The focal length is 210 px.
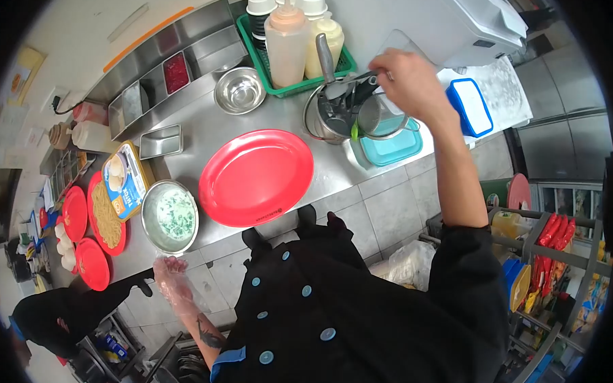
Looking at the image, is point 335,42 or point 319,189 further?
point 319,189

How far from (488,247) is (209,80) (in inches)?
28.74

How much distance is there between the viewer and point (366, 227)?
4.578 feet

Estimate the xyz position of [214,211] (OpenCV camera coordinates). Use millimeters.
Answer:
(-224, 47, 475)

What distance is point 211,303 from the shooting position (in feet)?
4.306

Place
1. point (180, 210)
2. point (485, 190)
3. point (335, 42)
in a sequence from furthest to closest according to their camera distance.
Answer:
point (485, 190) → point (180, 210) → point (335, 42)

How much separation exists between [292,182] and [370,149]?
0.669 feet

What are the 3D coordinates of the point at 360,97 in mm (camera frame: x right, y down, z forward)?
(113, -199, 399)

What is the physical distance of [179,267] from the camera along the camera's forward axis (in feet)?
1.402

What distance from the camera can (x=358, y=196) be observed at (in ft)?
4.536

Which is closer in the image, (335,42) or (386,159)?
(335,42)

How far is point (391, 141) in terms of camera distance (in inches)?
19.08

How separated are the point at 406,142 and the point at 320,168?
0.236m

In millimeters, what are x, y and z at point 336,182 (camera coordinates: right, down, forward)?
(75, -23, 515)

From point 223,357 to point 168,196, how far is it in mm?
417

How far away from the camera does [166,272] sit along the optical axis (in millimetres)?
363

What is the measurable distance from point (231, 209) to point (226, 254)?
3.377 ft

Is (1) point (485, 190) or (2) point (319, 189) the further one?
(1) point (485, 190)

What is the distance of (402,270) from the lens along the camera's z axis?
105.1 centimetres

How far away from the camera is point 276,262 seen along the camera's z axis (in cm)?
39.7

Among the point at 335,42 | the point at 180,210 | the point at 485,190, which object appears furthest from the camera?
the point at 485,190

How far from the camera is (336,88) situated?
363 mm

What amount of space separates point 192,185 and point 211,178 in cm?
6.4
